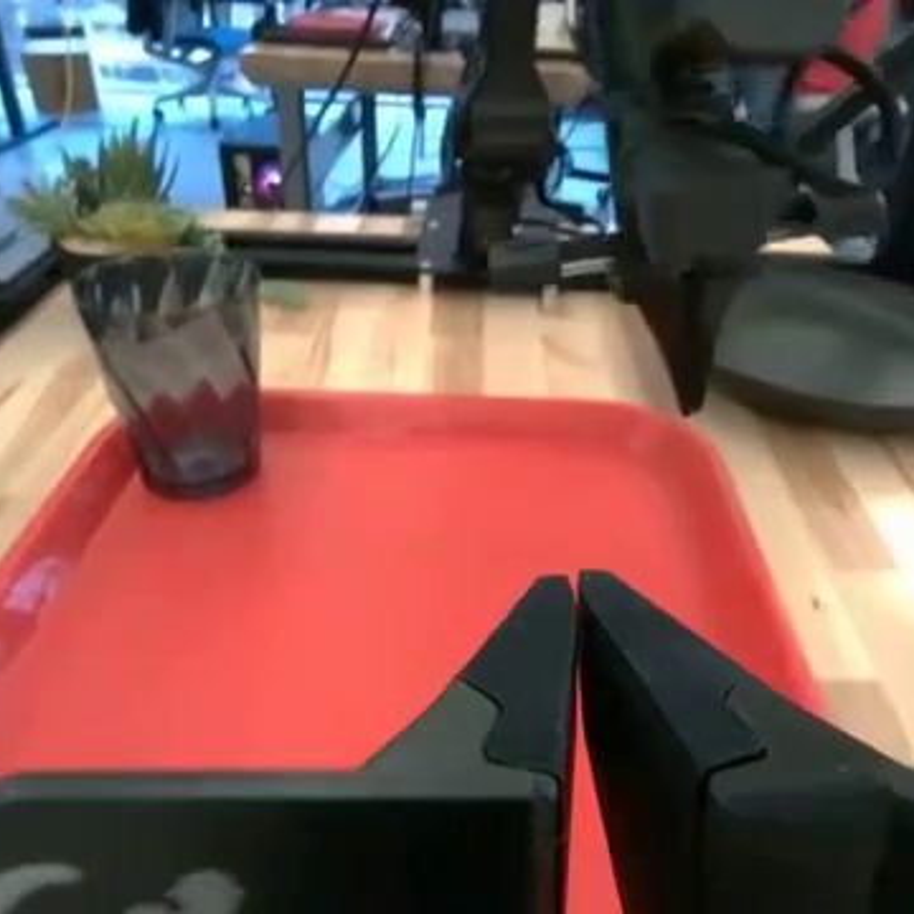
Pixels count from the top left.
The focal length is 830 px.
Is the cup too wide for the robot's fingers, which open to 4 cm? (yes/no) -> Yes.
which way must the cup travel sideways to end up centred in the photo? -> Right.
